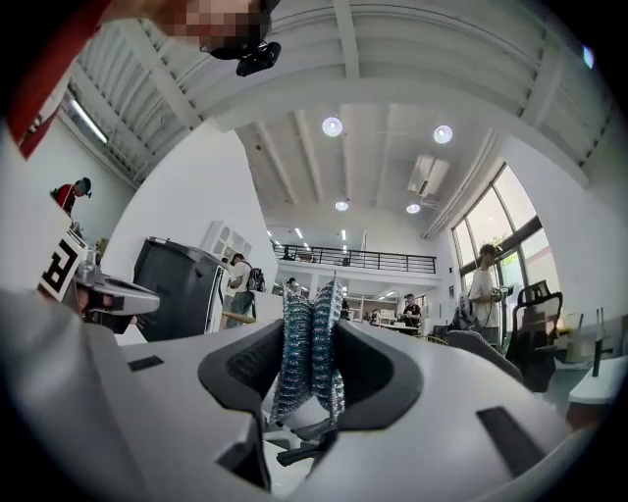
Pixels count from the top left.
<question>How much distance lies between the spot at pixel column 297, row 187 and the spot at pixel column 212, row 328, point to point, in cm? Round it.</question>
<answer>691 cm</answer>
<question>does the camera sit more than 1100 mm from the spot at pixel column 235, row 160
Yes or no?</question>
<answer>Yes</answer>
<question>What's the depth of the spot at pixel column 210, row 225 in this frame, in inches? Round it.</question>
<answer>87 in</answer>
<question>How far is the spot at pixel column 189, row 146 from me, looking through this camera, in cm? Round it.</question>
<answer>100 cm</answer>
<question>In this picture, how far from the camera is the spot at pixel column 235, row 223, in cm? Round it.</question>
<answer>279 cm</answer>
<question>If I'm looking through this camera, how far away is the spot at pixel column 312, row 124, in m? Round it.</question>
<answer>4.16 m</answer>
